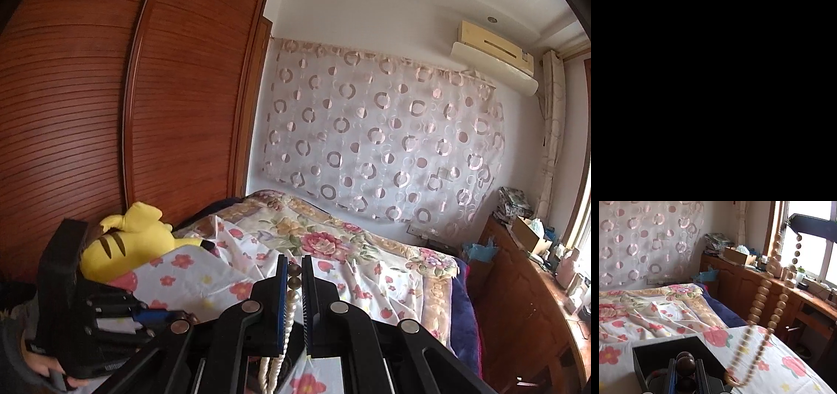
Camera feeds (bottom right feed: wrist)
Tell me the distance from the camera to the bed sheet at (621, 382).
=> 0.23 meters.
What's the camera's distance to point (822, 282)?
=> 1.55 meters.
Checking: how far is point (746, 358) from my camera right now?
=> 0.38 meters.
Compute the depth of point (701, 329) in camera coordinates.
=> 0.86 meters.
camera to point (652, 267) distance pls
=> 1.98 meters.
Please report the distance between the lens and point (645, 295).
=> 1.19 meters.
